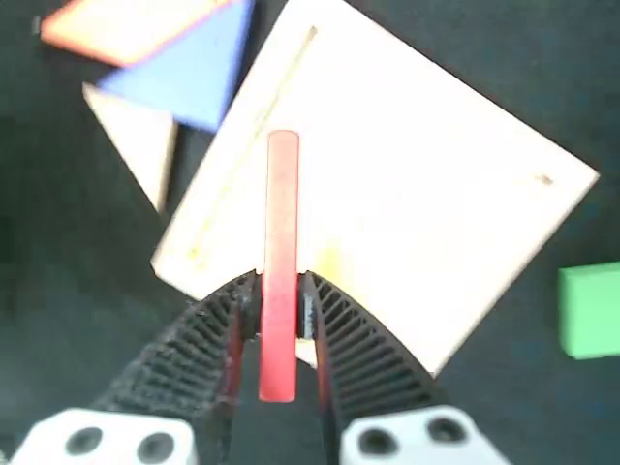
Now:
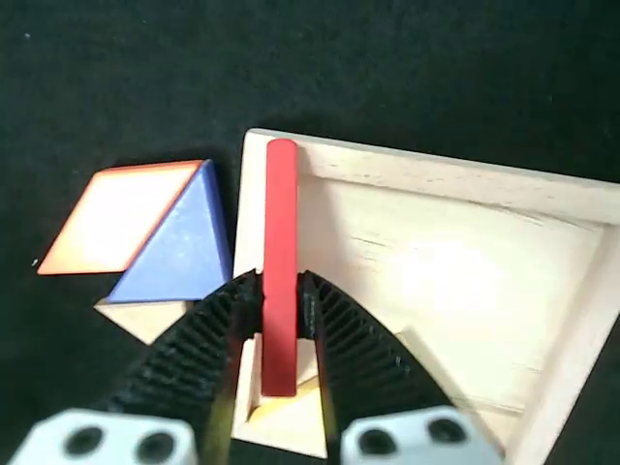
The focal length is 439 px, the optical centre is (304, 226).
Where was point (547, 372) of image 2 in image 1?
[445, 298]
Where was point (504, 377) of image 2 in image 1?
[409, 292]
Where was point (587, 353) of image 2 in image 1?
[482, 289]
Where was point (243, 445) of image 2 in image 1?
[154, 289]
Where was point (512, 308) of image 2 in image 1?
[440, 231]
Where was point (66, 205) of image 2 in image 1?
out of view
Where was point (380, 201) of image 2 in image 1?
[376, 94]
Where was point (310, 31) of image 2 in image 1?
out of view
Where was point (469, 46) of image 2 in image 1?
out of view
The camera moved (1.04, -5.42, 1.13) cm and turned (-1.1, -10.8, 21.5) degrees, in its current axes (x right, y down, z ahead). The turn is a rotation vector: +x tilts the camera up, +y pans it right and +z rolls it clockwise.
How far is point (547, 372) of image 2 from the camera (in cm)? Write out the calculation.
Same point in image 1: (445, 298)
Lens distortion: small
With the camera's turn undone = (445, 298) rotated by (1.1, 10.8, -21.5) degrees = (558, 218)
Disparity in y = 218 - 372 = -154 px
Pixels from centre = 218 - 226 = -8 px
Depth = (focal length * move down - pixels from centre * move ahead) / disparity = (439 * (-5.42) - (-8) * 1.13) / (-154) = (-2379.38 - (-9.04)) / (-154) = -2370.34 / (-154) = 15.4 cm
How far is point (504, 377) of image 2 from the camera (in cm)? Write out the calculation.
Same point in image 1: (409, 292)
Lens distortion: small
With the camera's turn undone = (409, 292) rotated by (1.1, 10.8, -21.5) degrees = (517, 226)
Disparity in y = 226 - 377 = -151 px
Pixels from centre = 226 - 226 = 0 px
Depth = (focal length * move down - pixels from centre * move ahead) / disparity = (439 * (-5.42) - 0 * 1.13) / (-151) = (-2379.38 - 0) / (-151) = -2379.38 / (-151) = 15.8 cm
